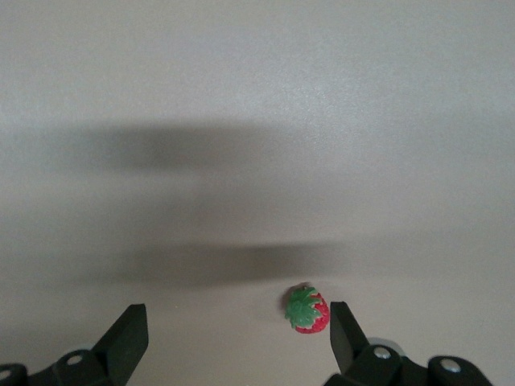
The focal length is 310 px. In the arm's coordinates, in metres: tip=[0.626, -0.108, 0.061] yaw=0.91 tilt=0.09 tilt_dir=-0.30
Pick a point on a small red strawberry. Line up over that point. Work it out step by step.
Small red strawberry: pixel (306, 307)
Going straight down, the gripper lands at: (240, 257)
Offset right in the picture ≈ 0.046 m
Offset up in the picture ≈ -0.029 m
Picture right, in the arm's axes = (cos(yaw), sin(yaw)) = (cos(0.91), sin(0.91)) = (0.614, 0.790)
Picture up, in the arm's axes = (-sin(yaw), cos(yaw)) = (-0.790, 0.614)
Move = offset right × picture right + offset up × picture up = 0.046 × (0.614, 0.790) + (-0.029) × (-0.790, 0.614) = (0.051, 0.019) m
New position = tip + move = (0.626, -0.108) + (0.051, 0.019) = (0.677, -0.089) m
Length of the move = √(0.051² + 0.019²) = 0.054 m
Lined up before moving (within 0.02 m)? 0.054 ≥ 0.02, so no
